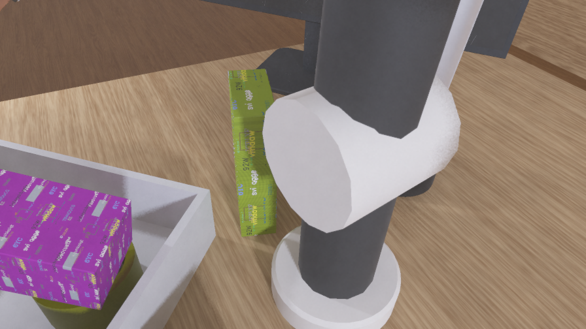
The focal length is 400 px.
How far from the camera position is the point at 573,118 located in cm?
70.0

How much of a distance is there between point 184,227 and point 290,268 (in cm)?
11.1

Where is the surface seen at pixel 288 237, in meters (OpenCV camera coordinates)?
(-0.005, 0.079, 0.432)

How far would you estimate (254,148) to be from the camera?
0.392 m

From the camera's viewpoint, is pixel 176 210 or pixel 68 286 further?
pixel 176 210

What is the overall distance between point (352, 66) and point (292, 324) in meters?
0.265

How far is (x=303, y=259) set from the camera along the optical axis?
0.375 meters

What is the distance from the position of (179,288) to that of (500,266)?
1.157 feet

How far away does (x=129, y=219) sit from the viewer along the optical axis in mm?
365

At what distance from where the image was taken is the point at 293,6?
2.297ft

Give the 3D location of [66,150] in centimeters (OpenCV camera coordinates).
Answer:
(-32.7, -2.0, 58.3)

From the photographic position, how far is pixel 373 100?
237 millimetres

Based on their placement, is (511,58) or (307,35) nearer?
(307,35)

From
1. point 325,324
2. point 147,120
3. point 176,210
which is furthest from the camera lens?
point 147,120

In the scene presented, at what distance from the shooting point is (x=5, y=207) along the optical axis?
316mm

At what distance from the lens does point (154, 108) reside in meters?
0.676

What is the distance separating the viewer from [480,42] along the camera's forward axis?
61.9 cm

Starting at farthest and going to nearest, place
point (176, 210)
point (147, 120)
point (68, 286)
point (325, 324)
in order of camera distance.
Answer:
point (147, 120), point (176, 210), point (325, 324), point (68, 286)

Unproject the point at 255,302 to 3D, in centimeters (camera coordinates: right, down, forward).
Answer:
(-3.8, 14.1, 41.2)

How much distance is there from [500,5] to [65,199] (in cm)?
60.2

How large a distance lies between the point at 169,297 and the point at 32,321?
132mm

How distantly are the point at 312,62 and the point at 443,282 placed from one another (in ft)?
1.552

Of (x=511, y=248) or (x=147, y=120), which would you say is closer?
(x=511, y=248)
